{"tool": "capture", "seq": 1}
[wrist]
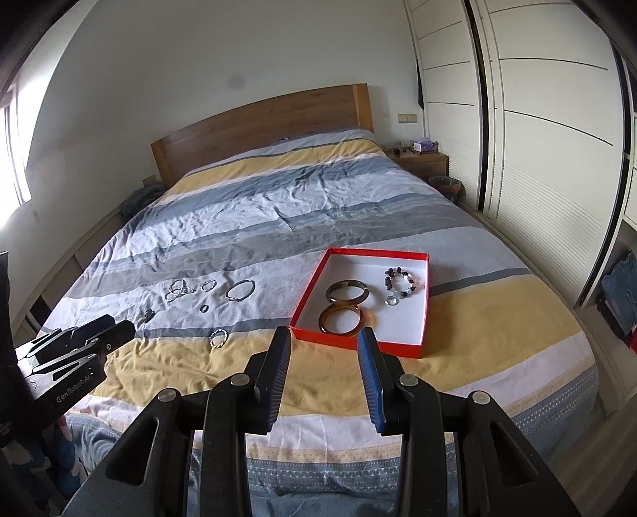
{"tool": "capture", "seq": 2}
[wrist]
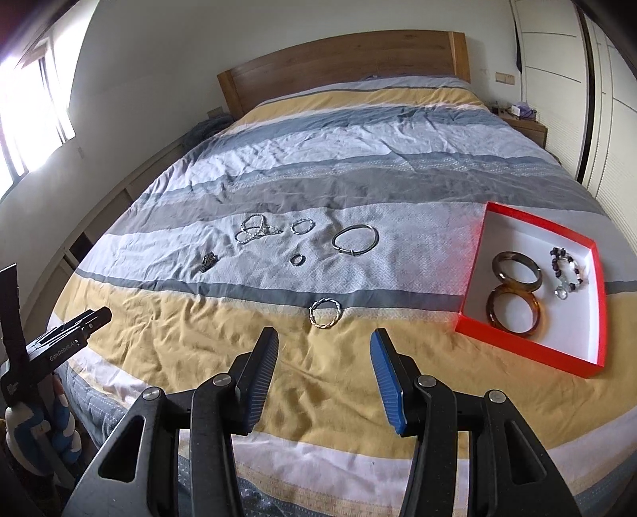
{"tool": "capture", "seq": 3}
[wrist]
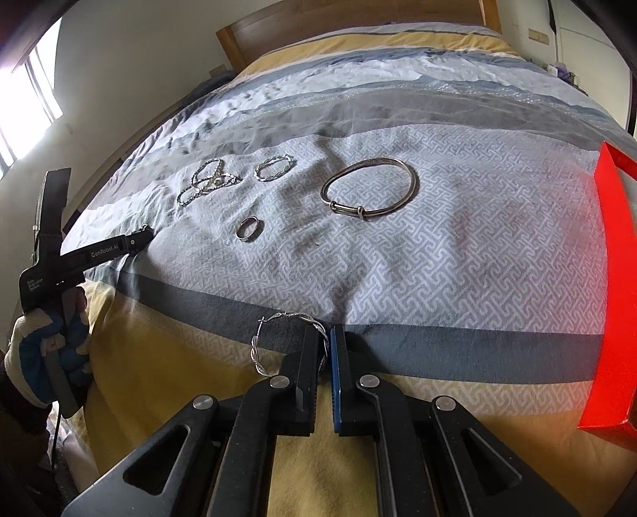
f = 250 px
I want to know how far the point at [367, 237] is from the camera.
13.6 cm

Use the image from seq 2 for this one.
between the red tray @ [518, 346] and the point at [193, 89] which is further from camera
the point at [193, 89]

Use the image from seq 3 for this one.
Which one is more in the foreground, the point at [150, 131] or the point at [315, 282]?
the point at [315, 282]

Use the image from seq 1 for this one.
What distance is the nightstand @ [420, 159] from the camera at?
156.6 cm

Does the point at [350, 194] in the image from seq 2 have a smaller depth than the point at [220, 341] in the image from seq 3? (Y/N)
N

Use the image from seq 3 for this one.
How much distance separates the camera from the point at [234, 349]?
12.2 cm

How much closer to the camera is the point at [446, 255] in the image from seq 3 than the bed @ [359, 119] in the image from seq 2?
74.0 cm

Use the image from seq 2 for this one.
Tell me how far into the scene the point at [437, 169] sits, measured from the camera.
46.2 cm

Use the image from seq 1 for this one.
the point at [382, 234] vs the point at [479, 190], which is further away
the point at [479, 190]

